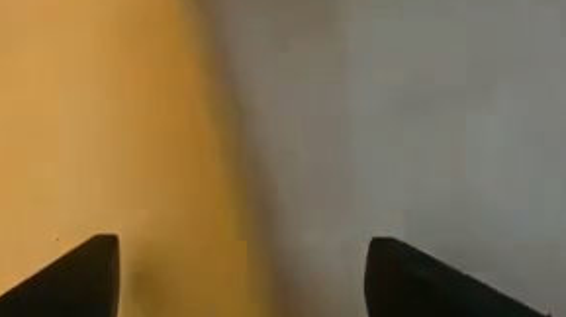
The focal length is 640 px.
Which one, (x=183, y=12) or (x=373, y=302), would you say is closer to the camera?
(x=373, y=302)

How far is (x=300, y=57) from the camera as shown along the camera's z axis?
0.457ft

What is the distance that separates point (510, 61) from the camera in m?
0.129

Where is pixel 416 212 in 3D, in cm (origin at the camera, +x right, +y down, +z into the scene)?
(2.5, 1.0, 12.8)

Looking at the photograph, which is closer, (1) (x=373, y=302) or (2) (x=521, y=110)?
(1) (x=373, y=302)

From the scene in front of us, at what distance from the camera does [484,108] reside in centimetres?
12.8

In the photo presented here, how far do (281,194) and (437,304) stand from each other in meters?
0.056

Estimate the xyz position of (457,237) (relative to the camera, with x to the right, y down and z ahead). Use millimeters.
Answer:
(32, 15, 125)

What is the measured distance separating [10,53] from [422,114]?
0.320ft

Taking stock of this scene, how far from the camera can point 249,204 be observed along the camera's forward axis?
0.448ft

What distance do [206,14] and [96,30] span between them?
2.6cm

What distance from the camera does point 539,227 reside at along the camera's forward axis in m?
0.122

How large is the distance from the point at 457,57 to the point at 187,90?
0.186 ft

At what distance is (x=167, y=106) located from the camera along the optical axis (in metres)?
0.141

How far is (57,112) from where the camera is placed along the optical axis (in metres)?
0.144

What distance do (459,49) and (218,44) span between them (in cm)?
5.1

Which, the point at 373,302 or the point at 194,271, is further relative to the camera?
the point at 194,271

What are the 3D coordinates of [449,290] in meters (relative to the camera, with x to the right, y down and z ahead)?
(0.021, 0.017, 0.085)

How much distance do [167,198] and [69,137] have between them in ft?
0.094

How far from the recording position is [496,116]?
12.8 centimetres

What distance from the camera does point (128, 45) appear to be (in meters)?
0.144
